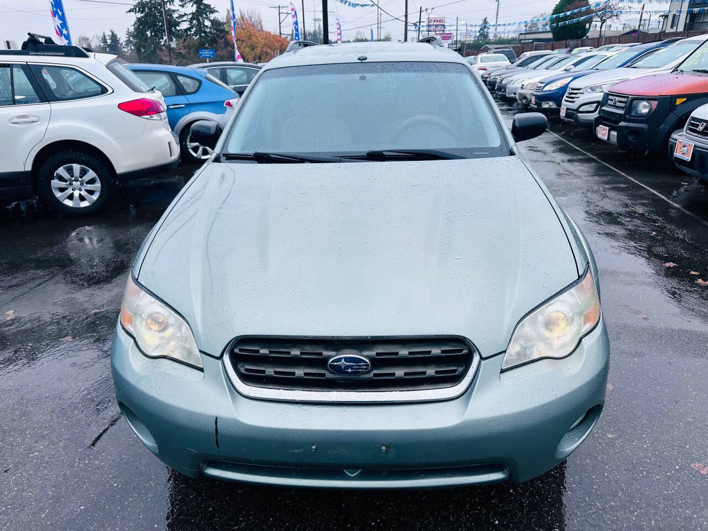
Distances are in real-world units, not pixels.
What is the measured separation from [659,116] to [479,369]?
7.02 metres

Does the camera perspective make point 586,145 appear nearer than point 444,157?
No

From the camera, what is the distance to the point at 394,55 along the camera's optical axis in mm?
3334

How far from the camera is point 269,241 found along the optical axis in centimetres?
207

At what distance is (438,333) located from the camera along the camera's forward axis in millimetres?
1655

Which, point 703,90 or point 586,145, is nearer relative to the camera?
point 703,90

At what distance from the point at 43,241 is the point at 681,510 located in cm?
556

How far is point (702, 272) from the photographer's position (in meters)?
4.20

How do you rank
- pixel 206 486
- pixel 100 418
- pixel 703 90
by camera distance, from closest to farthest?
pixel 206 486
pixel 100 418
pixel 703 90

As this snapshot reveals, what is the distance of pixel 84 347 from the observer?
3.31 meters

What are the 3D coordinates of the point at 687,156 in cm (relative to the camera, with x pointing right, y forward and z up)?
(358, 565, 117)

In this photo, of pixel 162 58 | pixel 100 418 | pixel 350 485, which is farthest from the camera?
pixel 162 58

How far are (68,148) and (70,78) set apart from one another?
0.76m

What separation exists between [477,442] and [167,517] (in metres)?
1.25

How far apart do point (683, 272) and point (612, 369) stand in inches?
72.5

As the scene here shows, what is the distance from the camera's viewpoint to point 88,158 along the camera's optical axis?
5.85 metres

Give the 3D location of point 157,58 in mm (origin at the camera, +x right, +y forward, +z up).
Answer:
(-24010, 64312, 25294)

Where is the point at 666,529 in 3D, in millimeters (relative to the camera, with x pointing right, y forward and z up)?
(1131, 1905, -955)

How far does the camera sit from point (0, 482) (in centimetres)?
222

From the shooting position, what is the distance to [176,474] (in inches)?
88.0

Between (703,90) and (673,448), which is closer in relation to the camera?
(673,448)

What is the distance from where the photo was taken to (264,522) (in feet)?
6.55

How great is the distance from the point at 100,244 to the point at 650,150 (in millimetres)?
7089
